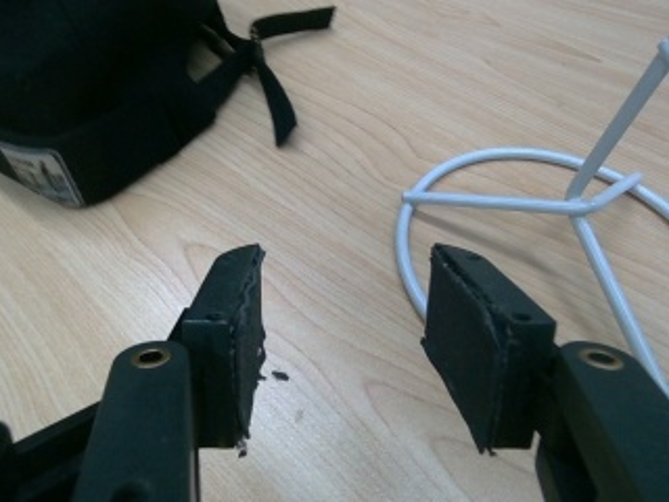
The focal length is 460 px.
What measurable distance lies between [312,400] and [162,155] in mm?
147

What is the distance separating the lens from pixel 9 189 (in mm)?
216

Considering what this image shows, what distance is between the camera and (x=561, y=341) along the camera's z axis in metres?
0.18

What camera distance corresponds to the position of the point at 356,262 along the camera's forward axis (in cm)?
19.7

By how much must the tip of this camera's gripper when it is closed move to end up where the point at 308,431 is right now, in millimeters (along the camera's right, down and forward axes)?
(-11, 55, 41)

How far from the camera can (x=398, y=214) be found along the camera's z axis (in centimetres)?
21.3

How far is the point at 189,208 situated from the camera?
0.21 meters

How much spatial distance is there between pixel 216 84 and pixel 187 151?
0.05 m

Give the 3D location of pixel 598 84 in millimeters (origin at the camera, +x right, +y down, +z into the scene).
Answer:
(162, -102, 288)

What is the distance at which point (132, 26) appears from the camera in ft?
0.68

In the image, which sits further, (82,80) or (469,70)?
(469,70)

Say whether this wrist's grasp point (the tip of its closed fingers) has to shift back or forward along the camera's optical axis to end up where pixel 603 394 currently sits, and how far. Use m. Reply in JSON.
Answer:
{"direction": "back", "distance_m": 0.051}

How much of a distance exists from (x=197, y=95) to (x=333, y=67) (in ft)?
0.31

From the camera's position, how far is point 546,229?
0.21m

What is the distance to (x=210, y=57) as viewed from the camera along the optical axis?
0.963 feet

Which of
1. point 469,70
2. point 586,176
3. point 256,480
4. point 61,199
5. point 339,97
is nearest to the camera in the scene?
point 256,480

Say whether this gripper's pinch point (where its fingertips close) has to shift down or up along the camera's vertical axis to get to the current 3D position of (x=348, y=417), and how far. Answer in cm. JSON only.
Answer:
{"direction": "down", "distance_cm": 5.1}

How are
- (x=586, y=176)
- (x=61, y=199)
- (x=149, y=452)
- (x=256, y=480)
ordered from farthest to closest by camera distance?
(x=61, y=199)
(x=586, y=176)
(x=256, y=480)
(x=149, y=452)

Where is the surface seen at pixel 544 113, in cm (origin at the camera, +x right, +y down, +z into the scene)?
(12.0, -7.9, 26.8)

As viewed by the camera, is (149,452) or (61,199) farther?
(61,199)

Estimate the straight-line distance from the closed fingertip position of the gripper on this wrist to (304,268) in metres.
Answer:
0.08

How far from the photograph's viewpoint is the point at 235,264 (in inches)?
3.65

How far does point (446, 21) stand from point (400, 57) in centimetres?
6.2

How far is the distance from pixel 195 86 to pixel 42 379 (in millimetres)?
161

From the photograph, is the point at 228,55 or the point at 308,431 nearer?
the point at 308,431

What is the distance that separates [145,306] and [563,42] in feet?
1.04

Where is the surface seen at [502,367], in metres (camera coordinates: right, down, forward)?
(0.027, 0.019, 0.075)
